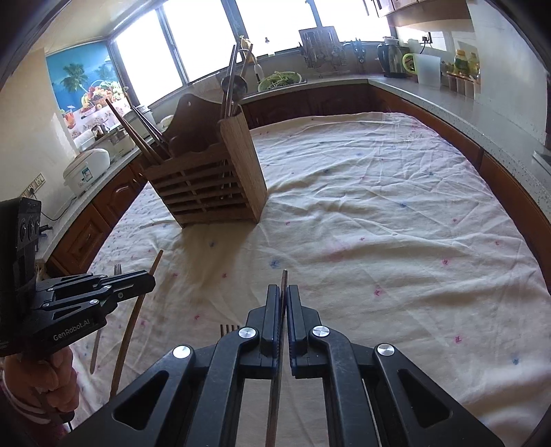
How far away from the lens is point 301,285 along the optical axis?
0.646ft

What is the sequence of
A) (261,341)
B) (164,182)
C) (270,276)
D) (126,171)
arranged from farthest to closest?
(126,171)
(164,182)
(270,276)
(261,341)

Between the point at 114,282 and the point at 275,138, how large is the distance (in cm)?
44.8

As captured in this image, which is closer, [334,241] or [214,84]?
[334,241]

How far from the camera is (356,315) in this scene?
161mm

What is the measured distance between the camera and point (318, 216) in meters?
0.256

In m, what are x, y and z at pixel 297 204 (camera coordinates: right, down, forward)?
(0.023, -0.043, 0.282)

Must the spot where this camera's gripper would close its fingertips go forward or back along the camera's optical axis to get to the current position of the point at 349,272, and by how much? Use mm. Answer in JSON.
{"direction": "forward", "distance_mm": 62}

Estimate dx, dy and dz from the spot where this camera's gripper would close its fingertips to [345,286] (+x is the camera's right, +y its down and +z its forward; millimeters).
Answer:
(58, 9, 53)

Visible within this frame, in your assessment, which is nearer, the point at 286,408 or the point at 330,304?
the point at 286,408

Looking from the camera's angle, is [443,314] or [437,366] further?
[443,314]

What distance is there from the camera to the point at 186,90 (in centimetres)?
143.2

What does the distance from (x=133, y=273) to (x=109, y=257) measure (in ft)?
0.898

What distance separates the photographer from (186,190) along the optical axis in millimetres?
257

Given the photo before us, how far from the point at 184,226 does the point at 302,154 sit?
0.250 metres

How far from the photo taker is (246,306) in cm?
19.4

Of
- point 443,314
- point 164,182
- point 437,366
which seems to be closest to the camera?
point 437,366

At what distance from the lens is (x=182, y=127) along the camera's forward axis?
250 millimetres

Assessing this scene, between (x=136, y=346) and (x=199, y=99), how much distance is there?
0.318 meters

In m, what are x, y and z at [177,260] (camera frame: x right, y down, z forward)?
(-0.139, 0.034, 0.264)

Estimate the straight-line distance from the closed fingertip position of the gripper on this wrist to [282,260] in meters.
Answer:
0.094

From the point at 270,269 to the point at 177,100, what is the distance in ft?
6.697

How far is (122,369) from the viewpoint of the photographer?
159 mm

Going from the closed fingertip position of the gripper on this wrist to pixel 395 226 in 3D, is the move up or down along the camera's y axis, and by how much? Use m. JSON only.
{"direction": "up", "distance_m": 0.047}

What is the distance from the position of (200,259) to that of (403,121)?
20.30 inches

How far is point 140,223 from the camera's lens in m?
0.378

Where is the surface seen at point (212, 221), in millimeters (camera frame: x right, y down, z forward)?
(-100, -22, 305)
